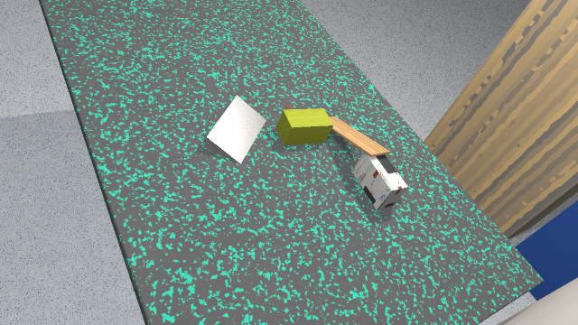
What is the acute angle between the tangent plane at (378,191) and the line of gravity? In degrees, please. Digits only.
0
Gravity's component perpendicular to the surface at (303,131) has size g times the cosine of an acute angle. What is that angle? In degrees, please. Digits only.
88
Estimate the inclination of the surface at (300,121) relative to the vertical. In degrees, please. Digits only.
90
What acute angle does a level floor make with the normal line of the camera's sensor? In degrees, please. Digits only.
45
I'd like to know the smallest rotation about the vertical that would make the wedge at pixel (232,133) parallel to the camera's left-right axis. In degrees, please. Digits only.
72
